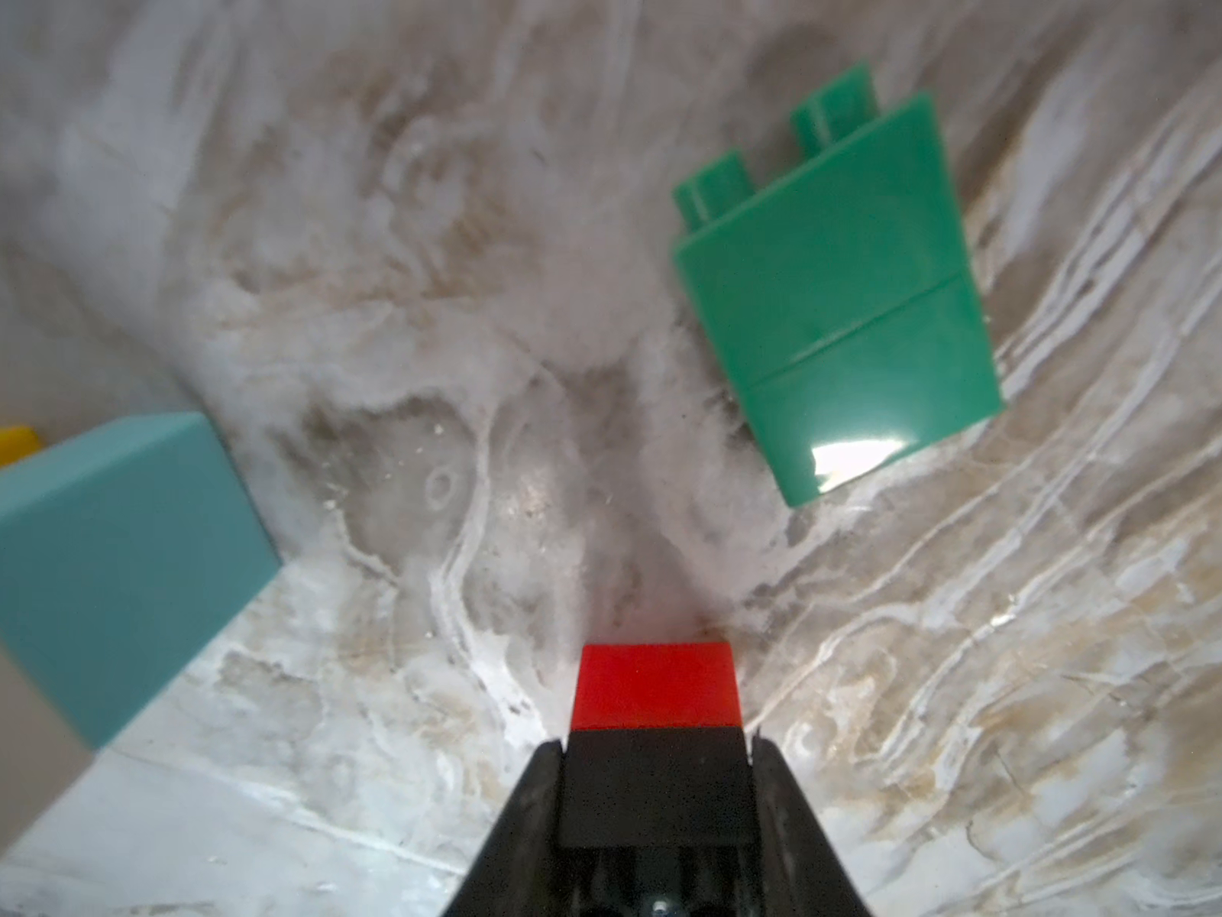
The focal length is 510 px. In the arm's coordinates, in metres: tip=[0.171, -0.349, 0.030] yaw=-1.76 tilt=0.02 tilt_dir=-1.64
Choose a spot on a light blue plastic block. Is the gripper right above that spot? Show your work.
Light blue plastic block: at (105, 552)
Spot straight below the gripper: (659, 767)
Offset right in the image ≈ -0.077 m
Offset up in the image ≈ 0.047 m
Image right, in the arm's axes = (cos(yaw), sin(yaw)) = (cos(-1.76), sin(-1.76)) = (-0.188, -0.982)
Image up, in the arm's axes = (-sin(yaw), cos(yaw)) = (0.982, -0.188)
Move = offset right · image right + offset up · image up = -0.077 · (-0.188, -0.982) + 0.047 · (0.982, -0.188) = (0.061, 0.067) m
Goal = tip + move = (0.171, -0.349) + (0.061, 0.067) = (0.232, -0.282) m
Distance to move = √(0.061² + 0.067²) = 0.091 m
Lined up (within 0.02 m)? 0.091 ≥ 0.02, so no
